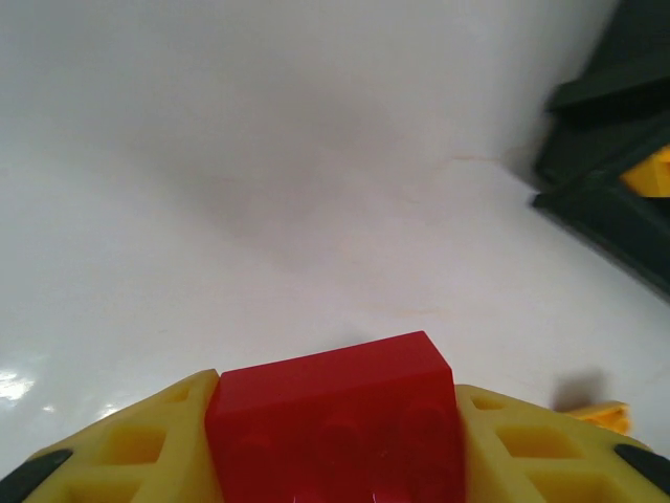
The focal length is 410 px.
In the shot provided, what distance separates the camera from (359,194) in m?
0.17

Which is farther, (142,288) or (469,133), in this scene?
(469,133)

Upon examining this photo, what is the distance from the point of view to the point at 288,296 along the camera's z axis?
0.17 metres

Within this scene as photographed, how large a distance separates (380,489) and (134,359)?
0.387 ft

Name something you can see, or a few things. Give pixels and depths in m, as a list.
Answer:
- red lego (335, 414): 0.069 m

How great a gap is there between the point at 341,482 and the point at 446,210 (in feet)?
0.45

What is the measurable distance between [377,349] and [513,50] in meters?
0.17

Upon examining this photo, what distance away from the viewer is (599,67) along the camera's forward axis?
18.4 cm

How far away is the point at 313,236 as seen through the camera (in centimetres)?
16.9

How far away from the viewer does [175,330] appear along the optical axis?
15.8 cm

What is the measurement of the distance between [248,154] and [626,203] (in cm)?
14.9

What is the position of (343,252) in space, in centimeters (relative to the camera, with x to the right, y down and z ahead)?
(0.3, 0.0, 17.4)

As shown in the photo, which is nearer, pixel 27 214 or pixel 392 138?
pixel 27 214

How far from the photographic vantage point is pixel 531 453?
66mm

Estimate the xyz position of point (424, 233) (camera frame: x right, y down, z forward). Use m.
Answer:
(0.040, -0.008, 0.183)

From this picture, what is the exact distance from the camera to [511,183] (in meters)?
0.19

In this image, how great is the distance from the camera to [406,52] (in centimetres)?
17.2

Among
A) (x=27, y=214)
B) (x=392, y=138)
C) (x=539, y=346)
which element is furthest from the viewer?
(x=539, y=346)
